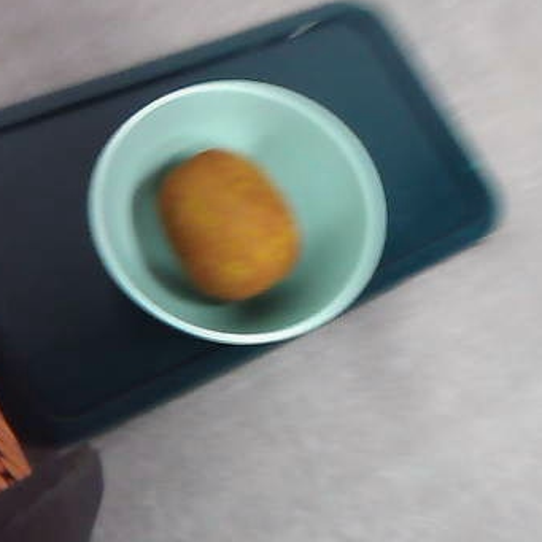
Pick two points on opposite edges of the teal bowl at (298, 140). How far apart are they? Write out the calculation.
Actual size ≈ 12.7 cm
Opposite edges: (89, 212), (385, 212)
Apparent size = 385 - 89 = 296 px
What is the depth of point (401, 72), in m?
0.419
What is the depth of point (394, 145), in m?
0.404
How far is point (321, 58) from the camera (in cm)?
41.2
